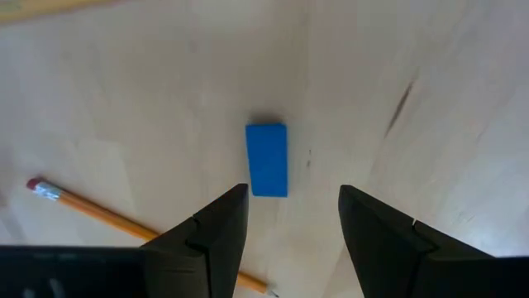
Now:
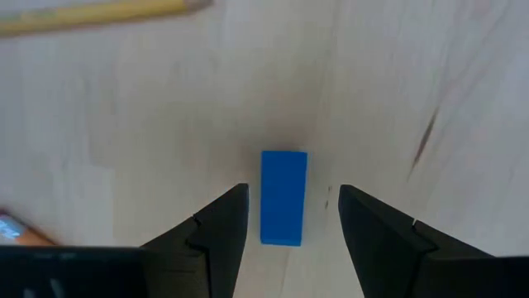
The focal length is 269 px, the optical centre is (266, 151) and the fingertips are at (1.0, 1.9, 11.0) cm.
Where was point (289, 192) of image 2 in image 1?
[272, 159]
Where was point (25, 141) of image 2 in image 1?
[35, 124]
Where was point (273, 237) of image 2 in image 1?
[263, 191]
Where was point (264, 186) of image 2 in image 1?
[250, 154]
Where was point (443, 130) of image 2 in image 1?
[420, 95]
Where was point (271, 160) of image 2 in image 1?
[254, 133]
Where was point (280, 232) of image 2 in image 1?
[269, 187]
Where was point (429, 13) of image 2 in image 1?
out of view
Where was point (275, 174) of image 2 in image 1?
[258, 145]
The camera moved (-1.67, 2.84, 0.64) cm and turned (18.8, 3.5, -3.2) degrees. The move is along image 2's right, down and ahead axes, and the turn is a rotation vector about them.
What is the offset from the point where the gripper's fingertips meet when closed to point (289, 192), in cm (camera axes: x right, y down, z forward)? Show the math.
Match in image 1: (272, 159)
Lens distortion: small
Without the rotation = (272, 159) rotated by (-18.8, -3.5, 3.2) degrees = (252, 251)
Shift in y = 251 − 192 = 59 px
Pixels from centre = 251 − 151 = 100 px
Depth = (focal length × move down − pixels from centre × move ahead) / shift = (269 × 2.84 − 100 × 0.64) / 59 = (763.96 − 64) / 59 = 699.96 / 59 = 11.9 cm
Right of the camera = (x − centre x) × depth / focal length = (289 − 266) × 11.9 / 269 = 1.0 cm
Down from the camera = (y − centre y) × depth / focal length = (192 − 151) × 11.9 / 269 = 1.8 cm
From the fingertips = (right, down, depth) − fingertips = (1.0, 1.8, 11.9) − (1.0, 1.9, 11.0) = (0.0, -0.1, 0.9) cm
Would the fingertips close on that exact spot? maybe
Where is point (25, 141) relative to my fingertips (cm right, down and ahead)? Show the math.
Match in image 1: (35, 124)
Lens distortion: small
Without the rotation = (35, 124) rotated by (-18.8, -3.5, 3.2) degrees = (1, 200)
Shift in y = 200 − 141 = 59 px
Pixels from centre = 200 − 151 = 49 px
Depth = (focal length × move down − pixels from centre × move ahead) / shift = (269 × 2.84 − 49 × 0.64) / 59 = (763.96 − 31.36) / 59 = 732.6 / 59 = 12.4 cm
Right of the camera ≈ -11.3 cm
Down from the camera ≈ -0.5 cm
From the fingertips = (right, down, depth) − fingertips = (-11.3, -0.5, 12.4) − (1.0, 1.9, 11.0) = (-12.3, -2.4, 1.4) cm
Would the fingertips close on that exact spot? no
